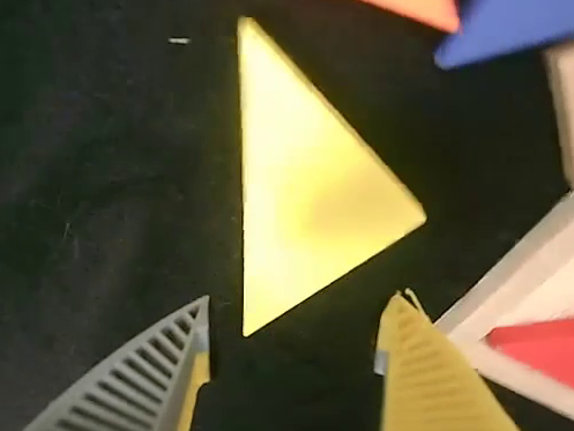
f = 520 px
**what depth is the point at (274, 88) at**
12.8 centimetres

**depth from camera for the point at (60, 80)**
12.9 centimetres

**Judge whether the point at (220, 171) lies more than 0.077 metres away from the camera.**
Yes

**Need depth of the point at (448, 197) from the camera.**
14.6 centimetres

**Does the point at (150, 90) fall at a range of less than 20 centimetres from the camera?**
Yes

